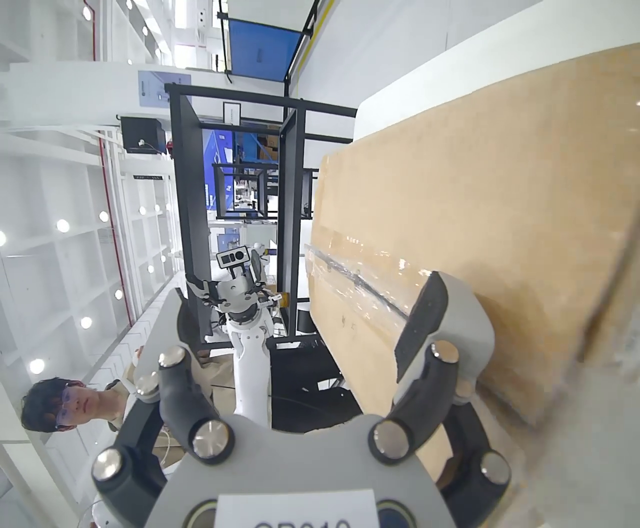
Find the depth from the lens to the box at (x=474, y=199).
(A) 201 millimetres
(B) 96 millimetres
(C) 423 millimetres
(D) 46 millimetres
B
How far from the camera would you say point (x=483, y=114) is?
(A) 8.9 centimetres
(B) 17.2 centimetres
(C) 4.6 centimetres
A
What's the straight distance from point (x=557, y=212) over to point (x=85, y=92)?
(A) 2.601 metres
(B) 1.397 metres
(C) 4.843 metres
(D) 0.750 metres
C
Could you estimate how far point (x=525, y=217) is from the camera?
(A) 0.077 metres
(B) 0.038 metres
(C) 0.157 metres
A
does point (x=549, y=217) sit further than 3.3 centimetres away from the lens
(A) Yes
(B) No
A
